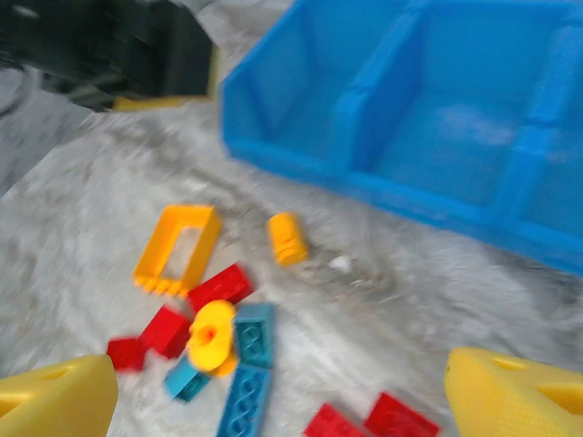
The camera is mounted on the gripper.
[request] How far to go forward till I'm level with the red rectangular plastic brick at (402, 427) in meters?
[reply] 0.119
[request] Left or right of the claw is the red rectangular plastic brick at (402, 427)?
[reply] right
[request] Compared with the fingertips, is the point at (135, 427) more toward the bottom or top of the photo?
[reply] bottom
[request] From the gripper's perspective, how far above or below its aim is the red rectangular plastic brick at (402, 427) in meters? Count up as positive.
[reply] -0.184
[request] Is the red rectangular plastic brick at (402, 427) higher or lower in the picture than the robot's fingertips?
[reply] lower
